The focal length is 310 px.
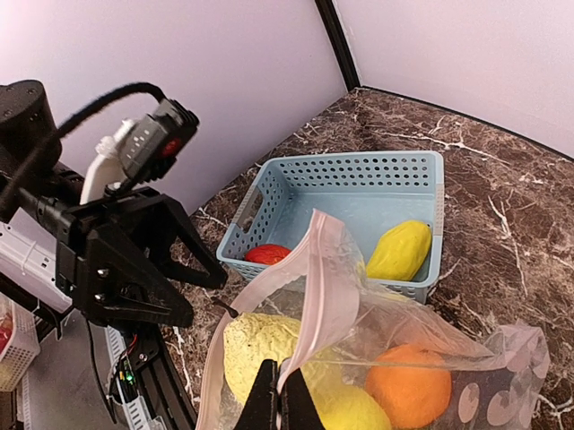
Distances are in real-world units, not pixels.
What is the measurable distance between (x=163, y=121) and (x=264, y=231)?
14.24 inches

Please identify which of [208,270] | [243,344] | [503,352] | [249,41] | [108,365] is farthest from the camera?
[249,41]

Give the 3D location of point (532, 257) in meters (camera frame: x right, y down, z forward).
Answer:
(0.337, 0.056, 0.309)

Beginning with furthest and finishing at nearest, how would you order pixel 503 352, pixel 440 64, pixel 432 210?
pixel 440 64 > pixel 432 210 > pixel 503 352

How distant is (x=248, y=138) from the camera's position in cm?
70.7

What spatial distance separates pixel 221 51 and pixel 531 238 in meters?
0.66

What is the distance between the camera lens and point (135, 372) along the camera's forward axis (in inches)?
17.21

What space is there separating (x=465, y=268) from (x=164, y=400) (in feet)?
1.56

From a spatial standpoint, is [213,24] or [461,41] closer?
[461,41]

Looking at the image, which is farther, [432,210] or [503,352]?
[432,210]

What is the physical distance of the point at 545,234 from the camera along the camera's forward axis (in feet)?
1.03

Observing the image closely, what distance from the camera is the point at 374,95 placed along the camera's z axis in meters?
0.69

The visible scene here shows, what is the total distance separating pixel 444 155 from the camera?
1.582 feet

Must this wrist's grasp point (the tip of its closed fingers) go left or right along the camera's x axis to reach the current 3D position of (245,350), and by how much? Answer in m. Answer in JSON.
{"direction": "left", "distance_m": 0.020}

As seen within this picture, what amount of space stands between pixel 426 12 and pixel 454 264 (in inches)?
18.49

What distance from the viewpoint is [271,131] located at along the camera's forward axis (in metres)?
0.73

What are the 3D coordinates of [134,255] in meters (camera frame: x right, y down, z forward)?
(-0.085, 0.024, 0.168)

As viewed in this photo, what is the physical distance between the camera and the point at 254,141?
719mm

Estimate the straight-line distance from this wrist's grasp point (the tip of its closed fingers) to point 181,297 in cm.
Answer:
9.9

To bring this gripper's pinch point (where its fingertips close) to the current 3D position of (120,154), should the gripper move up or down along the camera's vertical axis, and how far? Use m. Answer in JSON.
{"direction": "up", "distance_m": 0.090}

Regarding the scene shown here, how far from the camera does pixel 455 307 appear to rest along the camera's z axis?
0.32 metres

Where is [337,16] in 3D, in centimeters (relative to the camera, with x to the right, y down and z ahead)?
(14.8, -50.0, 65.1)

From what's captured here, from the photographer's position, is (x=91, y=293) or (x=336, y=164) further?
(x=336, y=164)

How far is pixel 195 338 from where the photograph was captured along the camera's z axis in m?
0.45

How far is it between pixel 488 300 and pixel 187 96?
2.081 ft

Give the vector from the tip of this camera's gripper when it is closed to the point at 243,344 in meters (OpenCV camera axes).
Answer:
(-0.021, 0.023, 0.074)

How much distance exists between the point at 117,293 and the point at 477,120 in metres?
0.65
